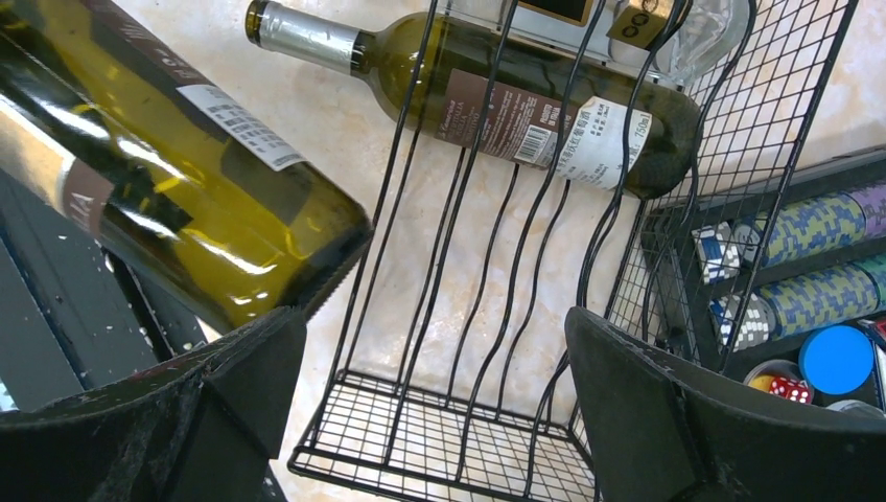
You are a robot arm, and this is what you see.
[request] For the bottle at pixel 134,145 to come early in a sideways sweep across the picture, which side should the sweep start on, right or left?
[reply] left
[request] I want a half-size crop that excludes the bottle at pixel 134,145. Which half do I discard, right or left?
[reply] left
